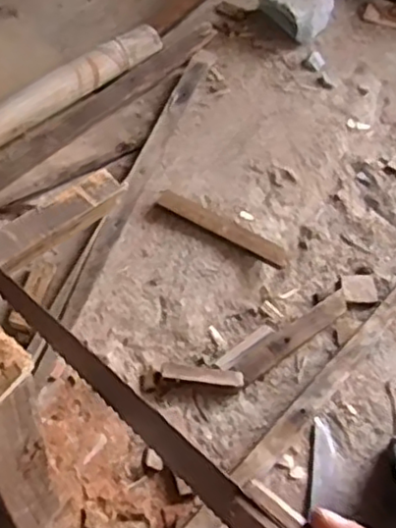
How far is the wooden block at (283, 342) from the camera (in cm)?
93.5
